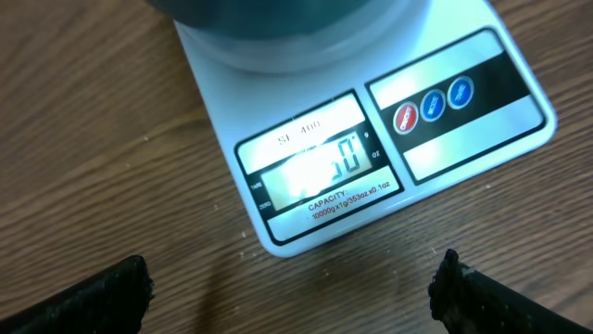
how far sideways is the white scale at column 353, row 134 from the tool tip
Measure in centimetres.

right by 2.8

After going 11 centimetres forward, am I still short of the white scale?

No.

